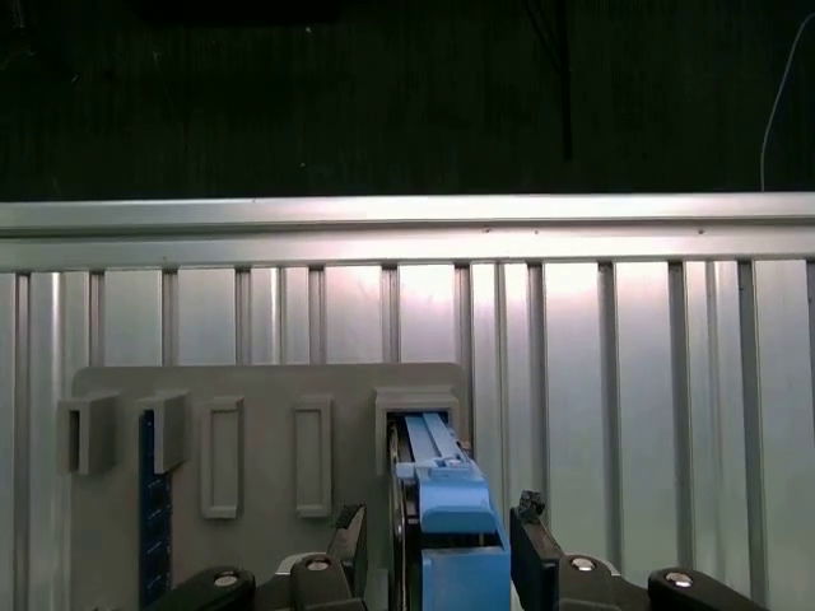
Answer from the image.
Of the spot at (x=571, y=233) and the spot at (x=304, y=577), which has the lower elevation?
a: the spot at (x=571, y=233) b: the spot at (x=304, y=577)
a
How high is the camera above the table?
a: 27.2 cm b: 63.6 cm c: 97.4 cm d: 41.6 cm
a
